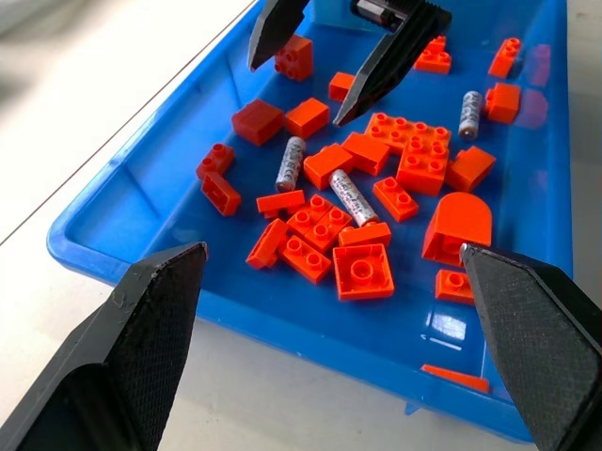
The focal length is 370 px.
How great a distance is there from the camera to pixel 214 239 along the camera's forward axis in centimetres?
22.9

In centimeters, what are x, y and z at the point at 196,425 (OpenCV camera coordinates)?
(-5.0, 9.3, 17.4)

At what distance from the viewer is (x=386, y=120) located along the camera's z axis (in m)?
0.27

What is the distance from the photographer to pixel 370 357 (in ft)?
0.45

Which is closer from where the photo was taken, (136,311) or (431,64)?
(136,311)

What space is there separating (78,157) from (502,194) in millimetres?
299

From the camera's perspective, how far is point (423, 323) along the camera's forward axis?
19.5 centimetres

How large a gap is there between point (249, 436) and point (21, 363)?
0.12m

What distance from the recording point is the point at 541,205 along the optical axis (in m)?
0.18

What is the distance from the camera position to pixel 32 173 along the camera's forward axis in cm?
26.6

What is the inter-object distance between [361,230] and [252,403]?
0.11 metres

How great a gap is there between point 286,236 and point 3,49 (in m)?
0.36

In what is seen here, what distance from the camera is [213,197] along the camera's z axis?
240 millimetres

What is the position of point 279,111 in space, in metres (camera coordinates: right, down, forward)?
(-0.015, -0.087, 0.272)

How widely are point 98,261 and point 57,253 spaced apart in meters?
0.02

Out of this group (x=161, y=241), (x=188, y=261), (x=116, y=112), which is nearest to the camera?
(x=188, y=261)

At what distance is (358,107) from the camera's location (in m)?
0.20

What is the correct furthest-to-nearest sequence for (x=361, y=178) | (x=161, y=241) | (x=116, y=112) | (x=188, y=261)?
(x=116, y=112)
(x=361, y=178)
(x=161, y=241)
(x=188, y=261)

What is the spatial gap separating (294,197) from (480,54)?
23.7cm

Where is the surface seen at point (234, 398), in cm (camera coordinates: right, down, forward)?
(-3.2, 8.4, 18.1)

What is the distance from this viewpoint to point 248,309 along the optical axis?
0.15 meters

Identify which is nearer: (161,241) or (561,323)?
(561,323)

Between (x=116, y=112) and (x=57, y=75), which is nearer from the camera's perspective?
(x=116, y=112)
